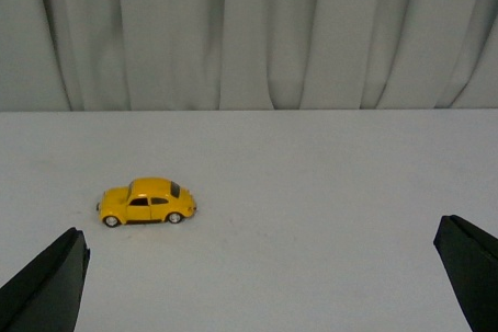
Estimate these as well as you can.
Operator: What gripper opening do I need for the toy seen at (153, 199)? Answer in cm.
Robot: Roughly 4.7 cm.
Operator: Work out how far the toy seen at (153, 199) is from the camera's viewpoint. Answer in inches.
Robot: Around 17.6 in.
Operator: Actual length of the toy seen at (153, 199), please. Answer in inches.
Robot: 4.0 in, roughly.
